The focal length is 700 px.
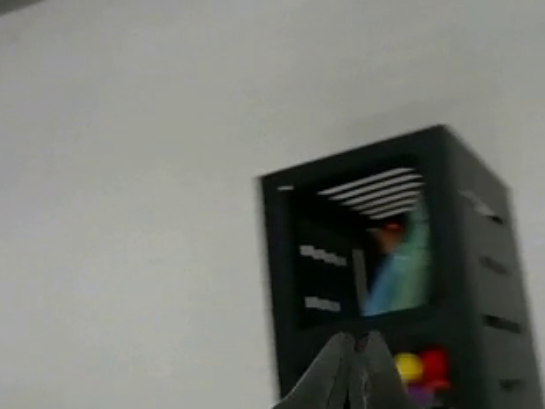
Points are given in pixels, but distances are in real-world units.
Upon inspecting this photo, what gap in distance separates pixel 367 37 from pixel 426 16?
4.7 cm

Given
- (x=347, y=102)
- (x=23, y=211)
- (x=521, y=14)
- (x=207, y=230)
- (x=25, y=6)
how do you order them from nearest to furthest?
1. (x=521, y=14)
2. (x=347, y=102)
3. (x=207, y=230)
4. (x=23, y=211)
5. (x=25, y=6)

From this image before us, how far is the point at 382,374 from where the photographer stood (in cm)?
11.1

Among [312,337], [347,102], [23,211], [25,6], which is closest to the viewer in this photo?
[312,337]

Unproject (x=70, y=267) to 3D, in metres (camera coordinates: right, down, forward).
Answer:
(-0.171, 0.055, 0.626)

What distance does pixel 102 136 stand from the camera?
25.20 inches

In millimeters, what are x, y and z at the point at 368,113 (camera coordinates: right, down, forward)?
(69, -65, 497)

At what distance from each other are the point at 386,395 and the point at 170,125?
516mm

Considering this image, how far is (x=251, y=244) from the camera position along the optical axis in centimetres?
52.7

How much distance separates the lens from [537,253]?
0.408 m

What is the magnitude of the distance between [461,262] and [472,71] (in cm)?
20.2

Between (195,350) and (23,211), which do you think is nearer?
(195,350)

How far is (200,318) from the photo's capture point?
21.18 inches

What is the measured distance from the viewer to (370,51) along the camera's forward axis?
1.668 ft

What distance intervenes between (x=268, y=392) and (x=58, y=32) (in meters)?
0.412

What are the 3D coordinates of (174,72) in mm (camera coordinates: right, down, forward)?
(-80, -109, 611)

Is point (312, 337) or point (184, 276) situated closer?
point (312, 337)

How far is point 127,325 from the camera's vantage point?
0.577m

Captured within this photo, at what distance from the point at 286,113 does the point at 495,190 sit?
200 mm

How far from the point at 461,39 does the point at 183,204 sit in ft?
0.824

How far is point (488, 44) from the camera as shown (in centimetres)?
45.8

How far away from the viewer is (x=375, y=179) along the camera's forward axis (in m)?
0.360

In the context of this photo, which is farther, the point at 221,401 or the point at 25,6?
the point at 25,6
